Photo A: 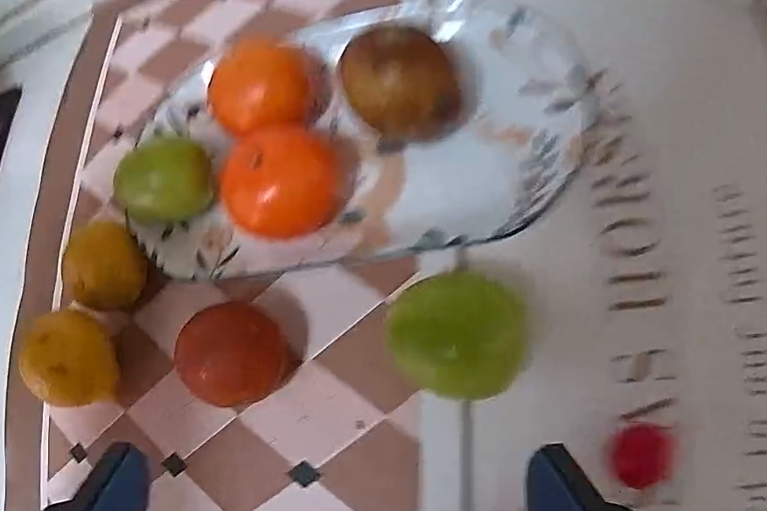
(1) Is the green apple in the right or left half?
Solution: Left
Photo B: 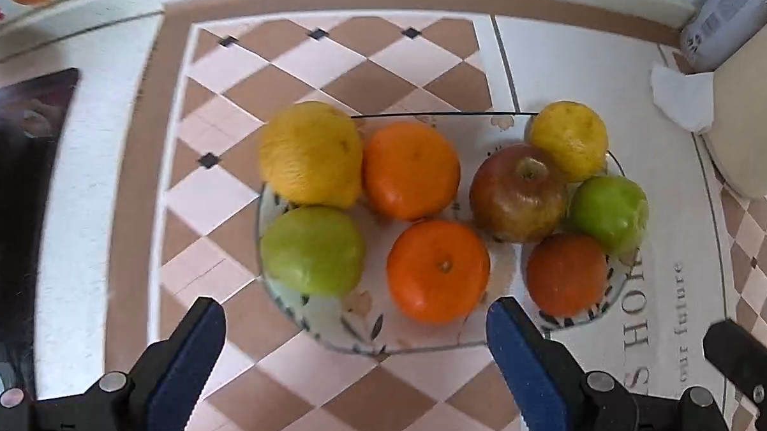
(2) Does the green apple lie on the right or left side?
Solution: Right
